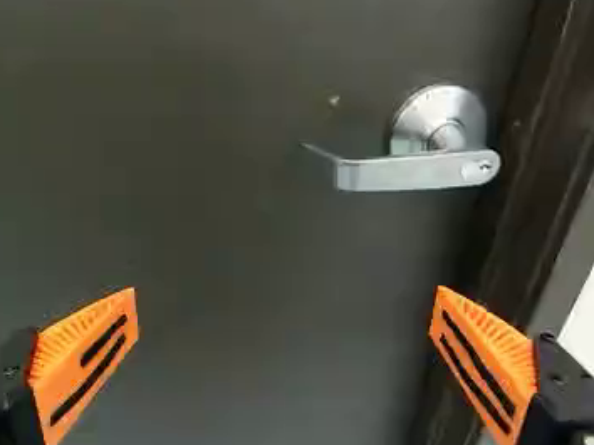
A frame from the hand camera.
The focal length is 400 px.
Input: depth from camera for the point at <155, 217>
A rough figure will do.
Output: 335 millimeters
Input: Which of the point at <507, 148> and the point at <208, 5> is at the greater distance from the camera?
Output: the point at <507, 148>
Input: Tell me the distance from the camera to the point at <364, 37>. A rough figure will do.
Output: 296 millimeters
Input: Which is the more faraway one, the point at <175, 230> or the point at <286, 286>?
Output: the point at <286, 286>
